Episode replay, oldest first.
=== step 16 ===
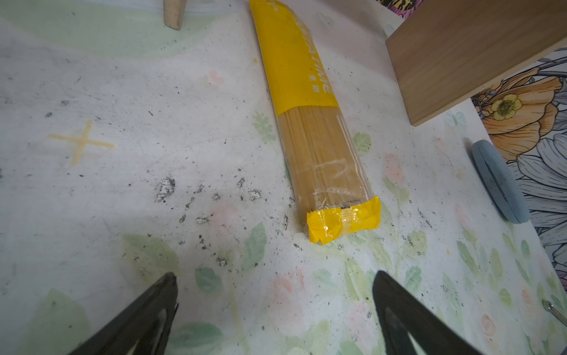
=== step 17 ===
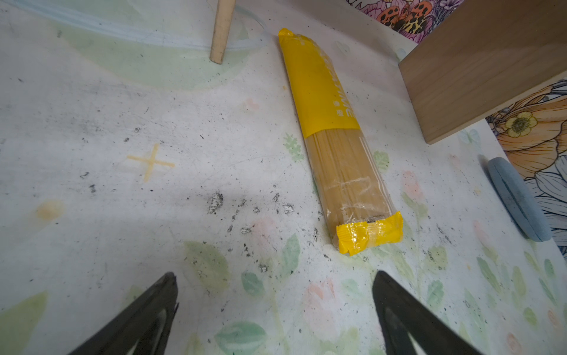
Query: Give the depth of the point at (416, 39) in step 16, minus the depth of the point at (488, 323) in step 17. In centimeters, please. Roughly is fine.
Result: 11 centimetres
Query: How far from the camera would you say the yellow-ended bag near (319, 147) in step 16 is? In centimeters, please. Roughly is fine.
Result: approximately 19 centimetres
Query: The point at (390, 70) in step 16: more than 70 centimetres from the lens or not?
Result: no
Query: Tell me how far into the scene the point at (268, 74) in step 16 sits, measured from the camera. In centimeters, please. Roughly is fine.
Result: approximately 22 centimetres
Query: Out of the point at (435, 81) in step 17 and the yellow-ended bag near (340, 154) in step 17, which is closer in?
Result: the yellow-ended bag near (340, 154) in step 17
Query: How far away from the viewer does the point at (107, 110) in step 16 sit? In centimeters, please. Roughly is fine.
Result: approximately 15 centimetres
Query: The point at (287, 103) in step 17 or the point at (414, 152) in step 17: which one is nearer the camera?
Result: the point at (287, 103) in step 17
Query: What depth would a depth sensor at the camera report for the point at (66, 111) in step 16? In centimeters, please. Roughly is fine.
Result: approximately 14 centimetres
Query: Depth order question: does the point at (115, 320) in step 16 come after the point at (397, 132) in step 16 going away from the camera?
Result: no
